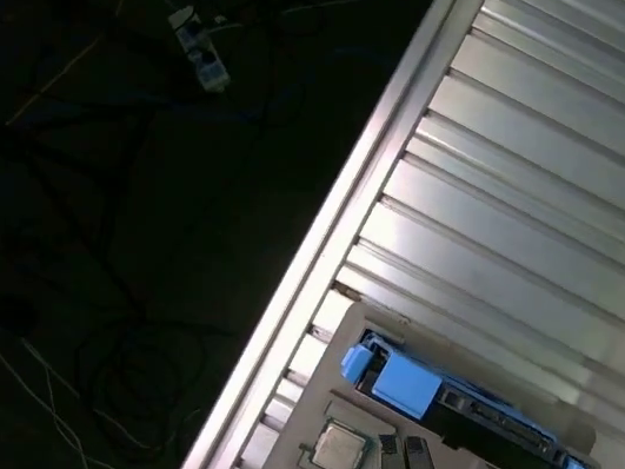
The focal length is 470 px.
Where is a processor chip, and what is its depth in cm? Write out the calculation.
Position in the image: (339, 449)
Edges: (318, 439), (360, 461)
Apparent span = √((360 - 318)² + (461 - 439)²) = 47 px
Actual span ≈ 3.6 cm
Distance from the camera = focal length · actual span / apparent span = 470 · 3.6 / 47 = 36.0 cm
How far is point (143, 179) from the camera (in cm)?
121.8
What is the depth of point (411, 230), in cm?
37.6
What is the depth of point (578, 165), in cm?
37.9
